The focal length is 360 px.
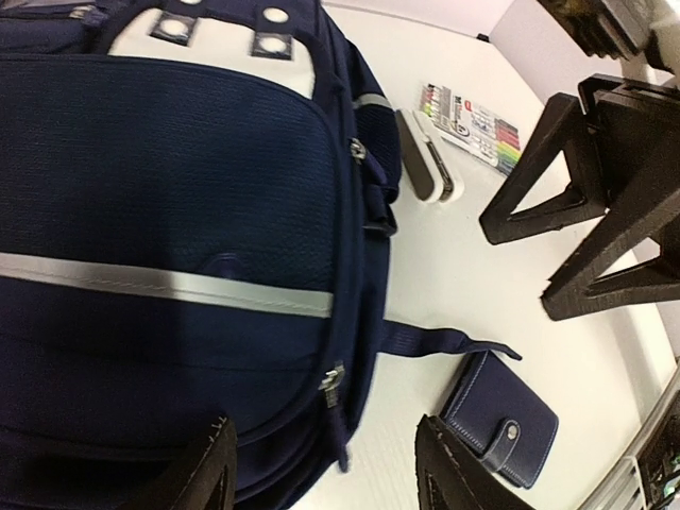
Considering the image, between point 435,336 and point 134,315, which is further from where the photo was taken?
point 435,336

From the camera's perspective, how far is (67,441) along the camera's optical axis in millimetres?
80

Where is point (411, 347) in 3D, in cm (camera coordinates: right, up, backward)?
(5.8, -7.2, -25.0)

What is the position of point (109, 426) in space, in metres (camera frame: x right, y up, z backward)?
(-0.068, -0.055, -0.088)

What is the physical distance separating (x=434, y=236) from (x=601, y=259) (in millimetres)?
213

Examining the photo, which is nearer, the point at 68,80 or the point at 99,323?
the point at 99,323

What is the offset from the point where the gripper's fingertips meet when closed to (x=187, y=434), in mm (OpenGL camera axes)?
(-46, -7, -5)

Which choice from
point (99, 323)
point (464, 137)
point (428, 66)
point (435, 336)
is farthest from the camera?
point (428, 66)

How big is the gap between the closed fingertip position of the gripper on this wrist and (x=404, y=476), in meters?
0.158

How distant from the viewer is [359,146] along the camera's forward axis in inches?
7.99

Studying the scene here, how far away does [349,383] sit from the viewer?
0.165 metres

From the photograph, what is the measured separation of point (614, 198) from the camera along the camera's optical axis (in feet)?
0.482

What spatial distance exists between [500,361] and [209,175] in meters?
0.244

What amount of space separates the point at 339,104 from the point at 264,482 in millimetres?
186

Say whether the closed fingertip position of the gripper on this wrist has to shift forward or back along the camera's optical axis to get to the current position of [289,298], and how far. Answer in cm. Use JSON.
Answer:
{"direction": "forward", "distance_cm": 3.2}

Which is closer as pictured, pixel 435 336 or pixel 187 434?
pixel 187 434

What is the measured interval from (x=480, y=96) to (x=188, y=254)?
19.93 inches

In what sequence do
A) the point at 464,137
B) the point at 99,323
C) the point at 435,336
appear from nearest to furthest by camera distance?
1. the point at 99,323
2. the point at 435,336
3. the point at 464,137

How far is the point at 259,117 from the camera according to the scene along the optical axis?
0.149 m

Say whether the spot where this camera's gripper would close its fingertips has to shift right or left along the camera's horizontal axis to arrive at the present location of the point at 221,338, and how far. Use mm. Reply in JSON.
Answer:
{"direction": "left", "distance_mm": 36}

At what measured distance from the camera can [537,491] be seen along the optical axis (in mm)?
223

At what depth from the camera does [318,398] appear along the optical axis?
128 mm

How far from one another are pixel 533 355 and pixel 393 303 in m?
0.151

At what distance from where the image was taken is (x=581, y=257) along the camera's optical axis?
0.328ft

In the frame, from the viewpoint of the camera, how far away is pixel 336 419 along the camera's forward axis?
131 mm

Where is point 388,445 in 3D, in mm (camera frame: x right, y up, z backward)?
(38, -130, -213)

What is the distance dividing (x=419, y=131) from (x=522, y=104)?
1.071ft
